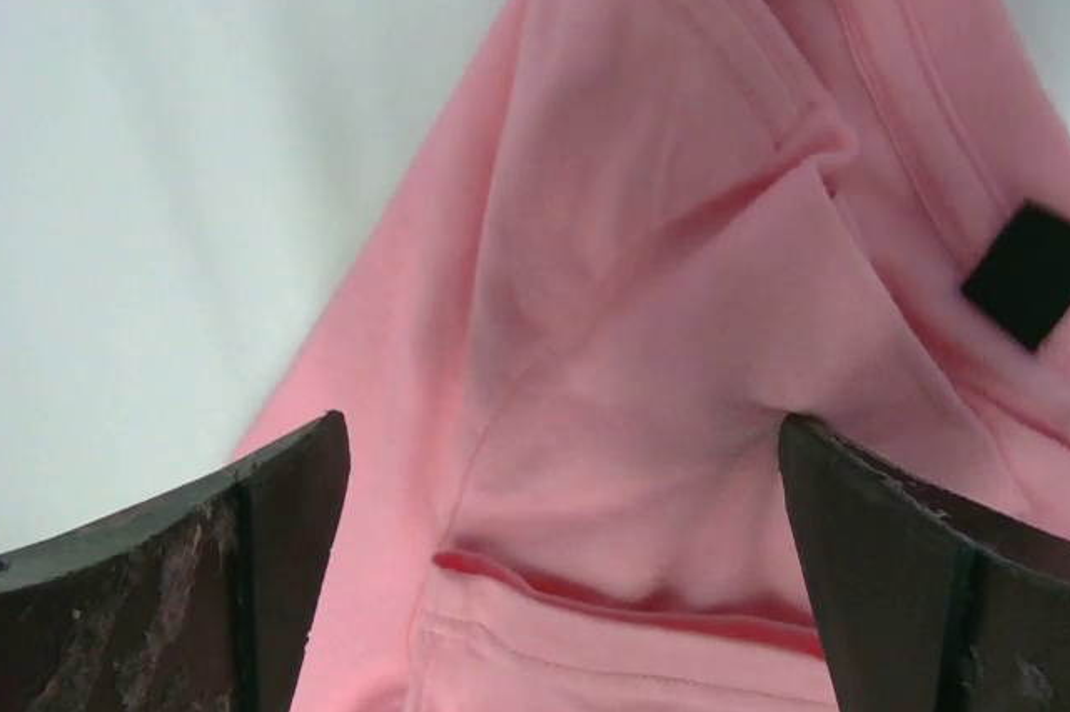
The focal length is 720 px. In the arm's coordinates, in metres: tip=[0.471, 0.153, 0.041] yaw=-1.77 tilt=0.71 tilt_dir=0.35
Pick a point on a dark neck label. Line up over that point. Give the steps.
Dark neck label: at (1039, 274)
Going straight down, the gripper lands at: (581, 417)
Offset right in the picture: about 0.081 m
Offset up in the picture: about 0.038 m
Picture right, in the arm's axes = (cos(yaw), sin(yaw)) = (cos(-1.77), sin(-1.77)) = (-0.198, -0.980)
Picture up, in the arm's axes = (-sin(yaw), cos(yaw)) = (0.980, -0.198)
Move = offset right * picture right + offset up * picture up = 0.081 * (-0.198, -0.980) + 0.038 * (0.980, -0.198) = (0.021, -0.087) m
Target = tip + move = (0.471, 0.153) + (0.021, -0.087) = (0.492, 0.066) m
Distance to move = sqrt(0.021^2 + (-0.087)^2) = 0.089 m
Already lined up (within 0.02 m)? 0.089 >= 0.02, so no
